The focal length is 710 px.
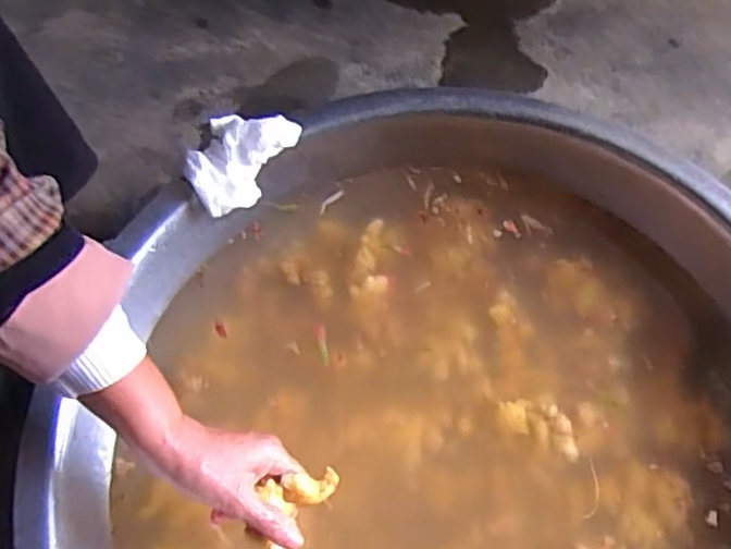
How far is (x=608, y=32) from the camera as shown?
939 mm

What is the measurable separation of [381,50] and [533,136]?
0.341 meters

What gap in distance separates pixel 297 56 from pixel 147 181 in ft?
0.846

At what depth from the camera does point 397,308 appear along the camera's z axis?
68.9 cm

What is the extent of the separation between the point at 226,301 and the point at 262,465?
0.225m

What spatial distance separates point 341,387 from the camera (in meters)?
0.654

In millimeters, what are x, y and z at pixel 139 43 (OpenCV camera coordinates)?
(-304, -311, 954)

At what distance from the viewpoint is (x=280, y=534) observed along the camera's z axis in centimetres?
49.9

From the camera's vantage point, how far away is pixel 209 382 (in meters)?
0.659

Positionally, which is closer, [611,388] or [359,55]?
[611,388]

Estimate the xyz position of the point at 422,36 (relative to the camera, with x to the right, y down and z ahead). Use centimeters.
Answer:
(7.7, -31.9, 95.0)

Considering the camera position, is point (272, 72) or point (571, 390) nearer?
point (571, 390)

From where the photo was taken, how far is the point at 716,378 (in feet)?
2.113

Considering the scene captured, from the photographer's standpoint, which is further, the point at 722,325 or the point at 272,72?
the point at 272,72

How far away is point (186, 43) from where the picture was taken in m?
0.952

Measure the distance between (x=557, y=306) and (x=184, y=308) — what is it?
36.0 cm

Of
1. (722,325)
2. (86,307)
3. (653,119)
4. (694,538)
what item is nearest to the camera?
(86,307)

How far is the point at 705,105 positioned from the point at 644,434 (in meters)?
0.459

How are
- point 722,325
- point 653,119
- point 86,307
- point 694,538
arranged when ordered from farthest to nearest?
point 653,119 → point 722,325 → point 694,538 → point 86,307

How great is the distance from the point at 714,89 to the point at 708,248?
346 mm

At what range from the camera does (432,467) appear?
63.6cm

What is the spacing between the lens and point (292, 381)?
65.0 centimetres

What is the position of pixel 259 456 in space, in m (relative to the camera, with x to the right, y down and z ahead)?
(-0.077, 0.132, 0.514)
